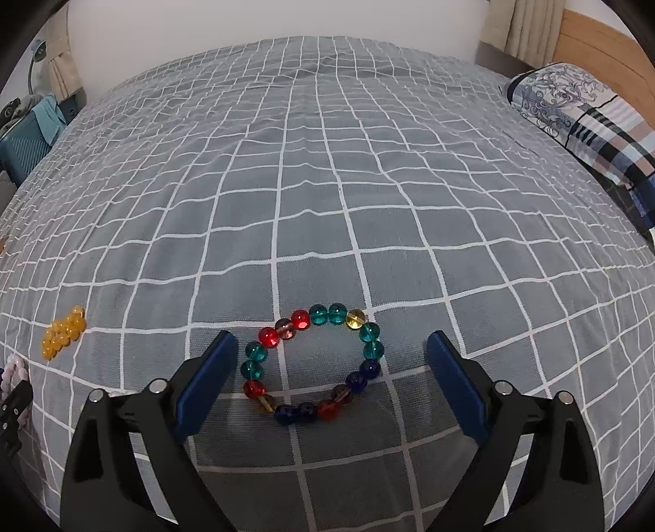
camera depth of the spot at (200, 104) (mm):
378
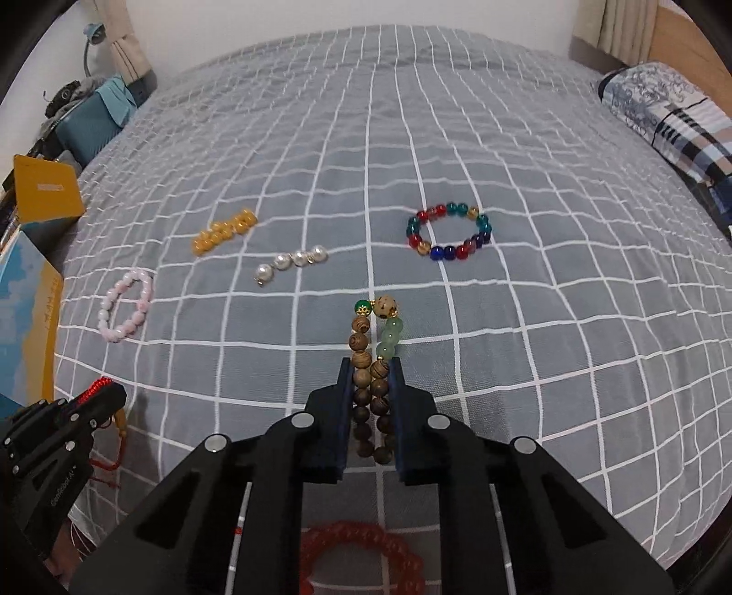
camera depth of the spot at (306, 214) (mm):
223
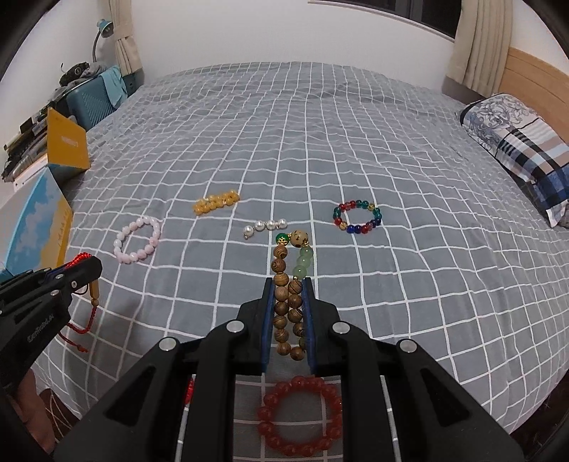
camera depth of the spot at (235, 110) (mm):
579
